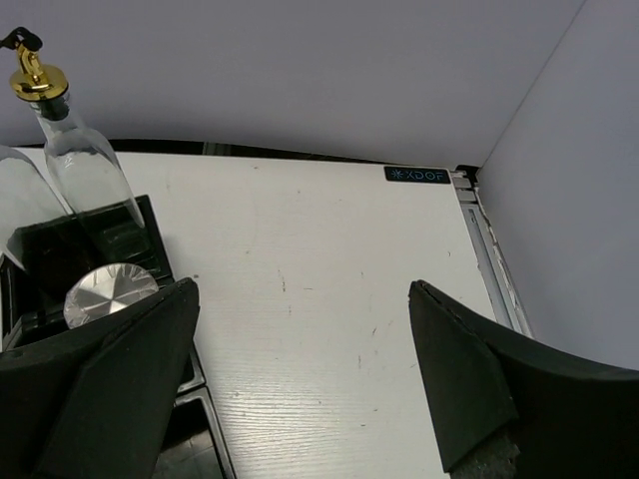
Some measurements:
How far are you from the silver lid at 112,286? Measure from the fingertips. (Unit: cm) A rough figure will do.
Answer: About 23 cm
